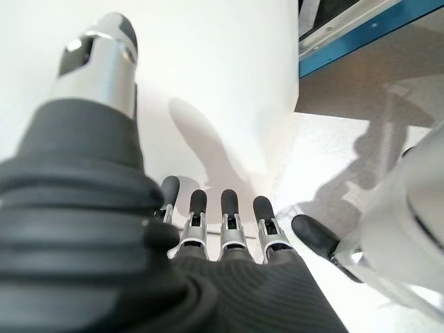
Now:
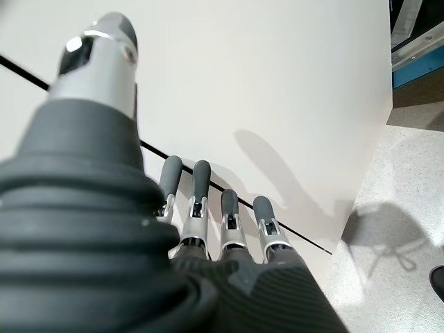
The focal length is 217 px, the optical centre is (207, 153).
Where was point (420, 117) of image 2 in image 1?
[319, 104]
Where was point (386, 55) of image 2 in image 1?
[294, 44]
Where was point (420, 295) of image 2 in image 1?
[326, 261]
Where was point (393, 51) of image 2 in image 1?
[300, 40]
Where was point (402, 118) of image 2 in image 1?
[305, 106]
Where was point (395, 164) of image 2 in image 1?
[301, 147]
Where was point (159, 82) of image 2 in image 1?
out of view
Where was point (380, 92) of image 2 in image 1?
[290, 81]
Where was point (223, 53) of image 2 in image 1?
out of view
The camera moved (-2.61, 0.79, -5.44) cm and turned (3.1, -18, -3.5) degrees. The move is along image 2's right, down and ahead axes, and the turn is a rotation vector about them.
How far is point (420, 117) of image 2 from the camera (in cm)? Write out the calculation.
In image 1: (319, 104)
Lens distortion: too large to triangulate
Depth by eye ≈ 55.1 cm
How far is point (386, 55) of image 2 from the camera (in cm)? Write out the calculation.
In image 1: (294, 44)
Lens distortion: too large to triangulate
Depth by eye ≈ 40.7 cm
